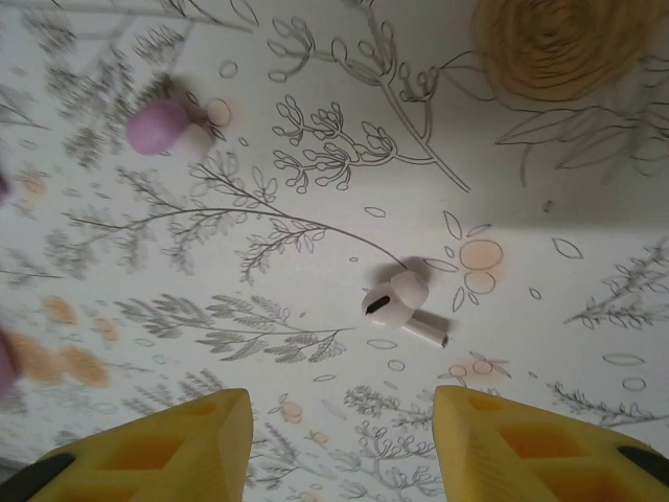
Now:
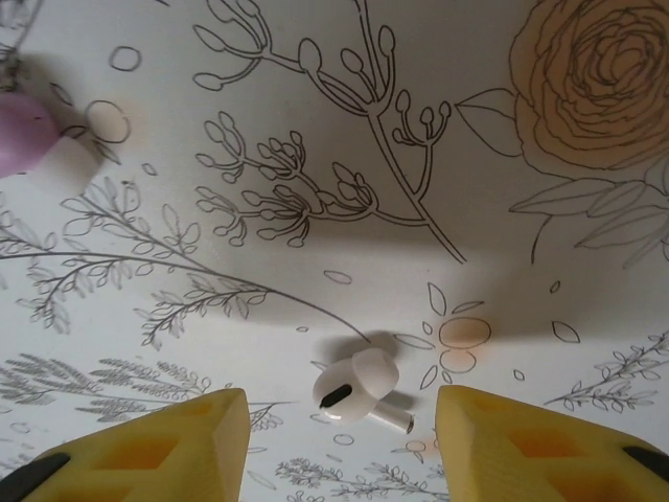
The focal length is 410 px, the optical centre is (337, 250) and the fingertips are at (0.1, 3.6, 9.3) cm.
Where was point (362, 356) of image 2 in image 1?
[397, 276]
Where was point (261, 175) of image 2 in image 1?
[315, 137]
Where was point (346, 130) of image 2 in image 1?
[368, 97]
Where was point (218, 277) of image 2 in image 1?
[291, 220]
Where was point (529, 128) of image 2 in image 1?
[497, 77]
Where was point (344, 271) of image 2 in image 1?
[379, 206]
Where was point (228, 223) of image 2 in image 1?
[295, 176]
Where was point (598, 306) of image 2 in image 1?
[590, 222]
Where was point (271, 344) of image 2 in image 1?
[331, 274]
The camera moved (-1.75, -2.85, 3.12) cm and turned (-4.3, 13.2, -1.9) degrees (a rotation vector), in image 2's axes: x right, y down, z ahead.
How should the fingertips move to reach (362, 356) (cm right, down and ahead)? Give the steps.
Same point in image 1: (397, 276)
Lens distortion: small
With the camera's turn undone = (397, 276) rotated by (4.3, -13.2, 1.9) degrees = (302, 245)
Parallax in y = 245 - 356 = -111 px
Pixels from centre = 245 - 250 = -5 px
Depth = (focal length * move down - pixels from centre * move ahead) / parallax = (410 * (-2.85) - (-5) * 3.12) / (-111) = (-1168.5 - (-15.6)) / (-111) = -1152.9 / (-111) = 10.4 cm
Right of the camera = (x - centre x) * depth / focal length = (362 - 337) * 10.4 / 410 = 0.6 cm
Down from the camera = (y - centre y) * depth / focal length = (356 - 250) * 10.4 / 410 = 2.7 cm
From the fingertips = (right, down, depth) - fingertips = (0.6, 2.7, 10.4) - (0.1, 3.6, 9.3) = (0.5, -0.9, 1.1) cm
Would closing now pinch that exact spot? maybe
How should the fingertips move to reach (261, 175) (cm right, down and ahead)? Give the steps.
Same point in image 1: (315, 137)
Lens distortion: small
With the camera's turn undone = (315, 137) rotated by (4.3, -13.2, 1.9) degrees = (220, 95)
Parallax in y = 95 - 175 = -80 px
Pixels from centre = 95 - 250 = -155 px
Depth = (focal length * move down - pixels from centre * move ahead) / parallax = (410 * (-2.85) - (-155) * 3.12) / (-80) = (-1168.5 - (-483.6)) / (-80) = -684.9 / (-80) = 8.6 cm
Right of the camera = (x - centre x) * depth / focal length = (261 - 337) * 8.6 / 410 = -1.6 cm
Down from the camera = (y - centre y) * depth / focal length = (175 - 250) * 8.6 / 410 = -1.6 cm
From the fingertips = (right, down, depth) - fingertips = (-1.6, -1.6, 8.6) - (0.1, 3.6, 9.3) = (-1.7, -5.2, -0.7) cm
Would closing now pinch that exact spot? no
